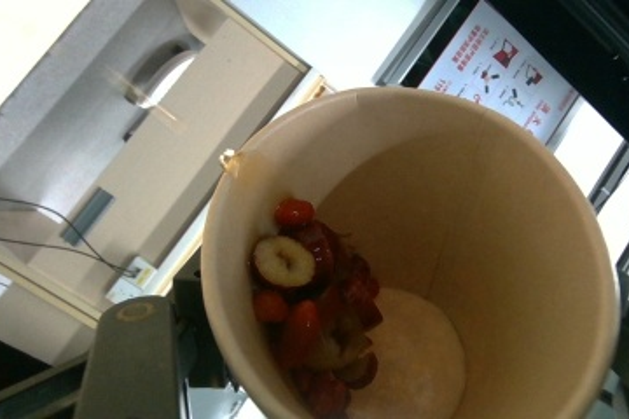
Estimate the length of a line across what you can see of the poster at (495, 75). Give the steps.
True span: about 57.8 cm
Edge pixels: (449, 42), (558, 121)
Span in the image = sqrt((558 - 449)^2 + (121 - 42)^2) = 135 px
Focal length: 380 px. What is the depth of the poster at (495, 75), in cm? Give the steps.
Distance = focal length * true span / span in the image = 380 * 57.8 / 135 = 162.7 cm
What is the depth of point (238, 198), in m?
0.081
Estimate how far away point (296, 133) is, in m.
0.091
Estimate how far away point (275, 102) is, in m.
1.410
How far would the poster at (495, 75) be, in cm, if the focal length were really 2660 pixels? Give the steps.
Distance = focal length * true span / span in the image = 2660 * 57.8 / 135 = 1138.9 cm
